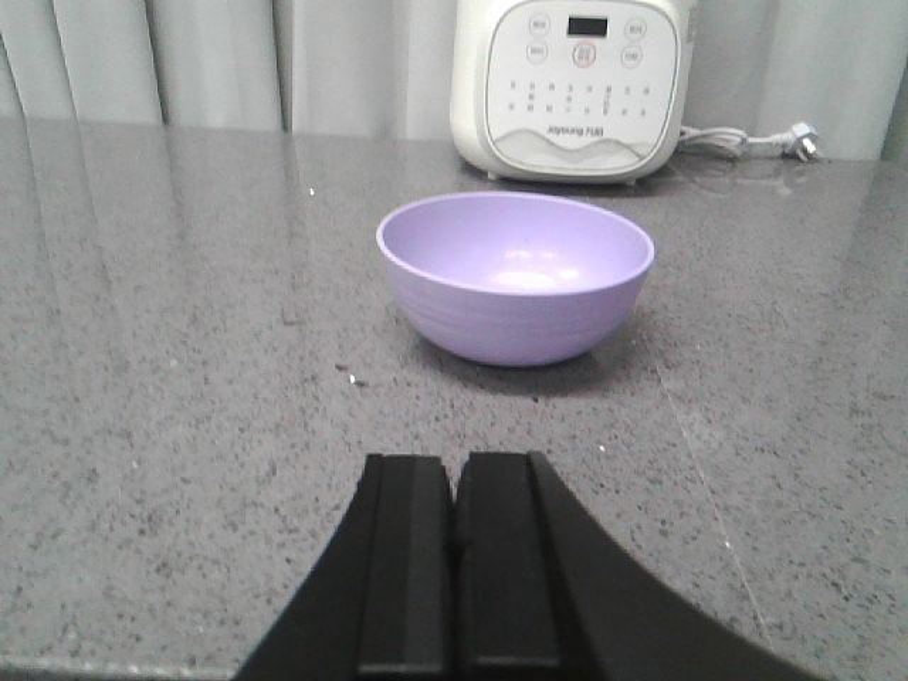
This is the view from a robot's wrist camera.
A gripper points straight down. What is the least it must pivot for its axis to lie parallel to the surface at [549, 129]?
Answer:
~1°.
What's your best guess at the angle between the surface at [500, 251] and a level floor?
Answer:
~48°.
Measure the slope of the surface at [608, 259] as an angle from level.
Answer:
~62°.
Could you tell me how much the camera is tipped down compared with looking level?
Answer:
~29°.
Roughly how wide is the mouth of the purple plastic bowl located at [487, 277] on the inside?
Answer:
~131 mm.
